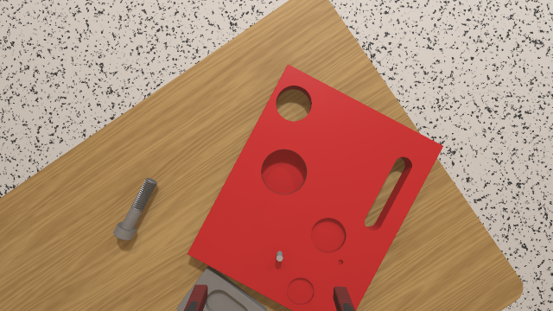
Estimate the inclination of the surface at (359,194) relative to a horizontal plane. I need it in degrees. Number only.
0

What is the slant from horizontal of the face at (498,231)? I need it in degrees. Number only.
0

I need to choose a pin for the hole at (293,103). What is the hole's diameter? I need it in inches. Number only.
1.4

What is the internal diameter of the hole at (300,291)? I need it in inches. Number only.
1.0

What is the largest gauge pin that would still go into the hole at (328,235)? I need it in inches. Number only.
1.3

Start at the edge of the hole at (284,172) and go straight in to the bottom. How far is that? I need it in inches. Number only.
0.6

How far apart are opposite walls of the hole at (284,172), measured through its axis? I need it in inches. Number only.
1.8

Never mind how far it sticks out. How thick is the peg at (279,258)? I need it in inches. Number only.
0.2

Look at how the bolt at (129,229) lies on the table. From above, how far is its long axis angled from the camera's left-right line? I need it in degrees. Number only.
62

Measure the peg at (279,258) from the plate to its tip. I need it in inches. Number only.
0.5

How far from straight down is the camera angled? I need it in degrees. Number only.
1

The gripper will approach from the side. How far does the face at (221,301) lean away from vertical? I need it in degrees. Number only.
90

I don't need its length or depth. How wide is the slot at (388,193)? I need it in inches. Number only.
0.7

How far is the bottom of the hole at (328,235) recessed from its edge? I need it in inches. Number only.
0.2

